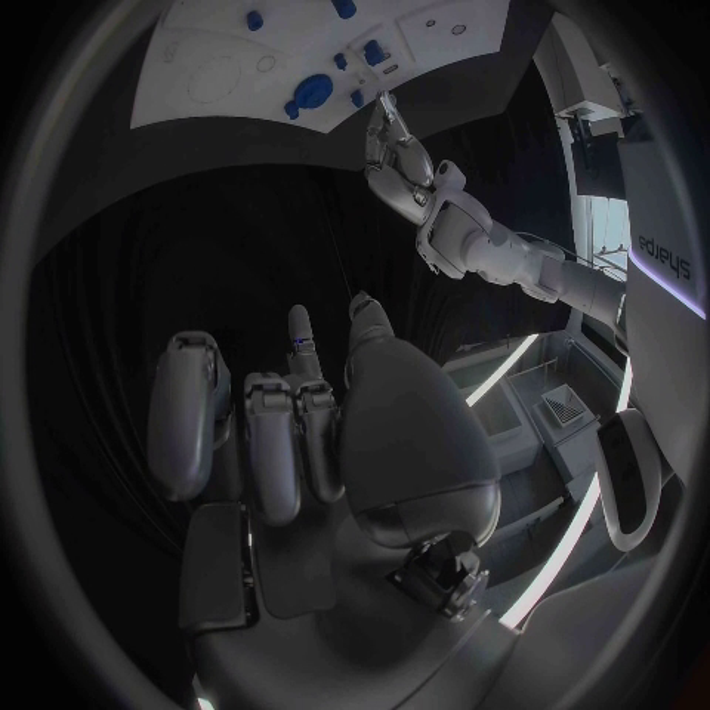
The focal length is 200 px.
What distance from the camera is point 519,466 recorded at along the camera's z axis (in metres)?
1.605

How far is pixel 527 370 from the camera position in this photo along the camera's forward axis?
2.379 m

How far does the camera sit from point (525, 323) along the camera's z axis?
1.208 metres

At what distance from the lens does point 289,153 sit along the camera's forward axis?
0.339m

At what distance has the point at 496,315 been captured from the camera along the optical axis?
1169 millimetres

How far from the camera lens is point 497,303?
3.653 feet

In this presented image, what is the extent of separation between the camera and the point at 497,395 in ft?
7.162

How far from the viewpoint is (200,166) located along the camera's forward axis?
0.212 metres

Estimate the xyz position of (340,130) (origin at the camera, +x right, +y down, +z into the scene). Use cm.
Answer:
(-2.0, -39.2, 33.1)

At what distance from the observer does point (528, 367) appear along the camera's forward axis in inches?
93.31
